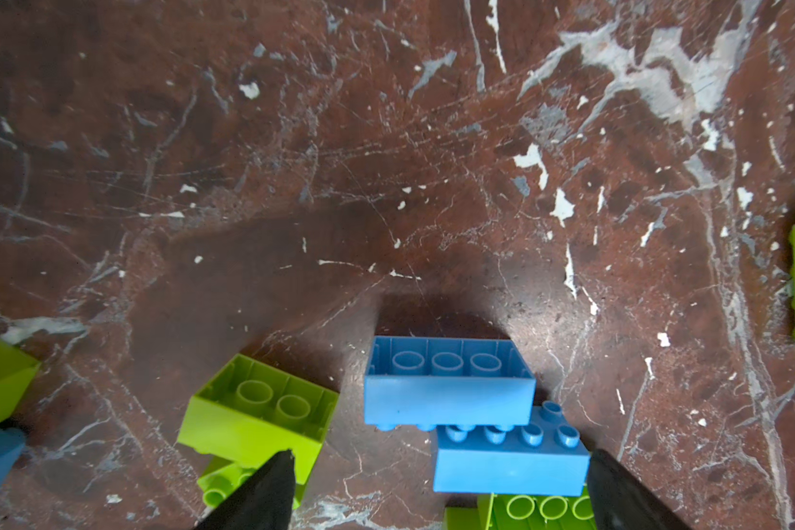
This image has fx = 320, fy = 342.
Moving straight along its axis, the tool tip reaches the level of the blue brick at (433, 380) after 31 mm.
